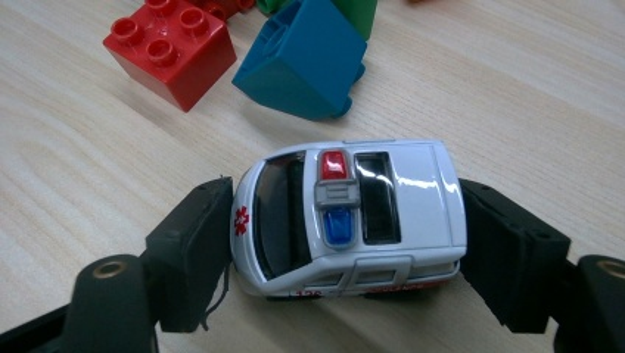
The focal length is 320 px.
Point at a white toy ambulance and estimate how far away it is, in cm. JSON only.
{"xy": [350, 216], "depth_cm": 6.7}
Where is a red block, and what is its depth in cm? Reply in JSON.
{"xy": [173, 49], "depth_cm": 10.5}
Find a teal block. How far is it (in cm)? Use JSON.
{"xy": [301, 62], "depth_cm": 9.9}
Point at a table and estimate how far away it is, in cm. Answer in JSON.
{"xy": [90, 177], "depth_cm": 11.4}
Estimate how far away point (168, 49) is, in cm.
11.0
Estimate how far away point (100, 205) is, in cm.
11.1
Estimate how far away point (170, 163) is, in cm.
11.6
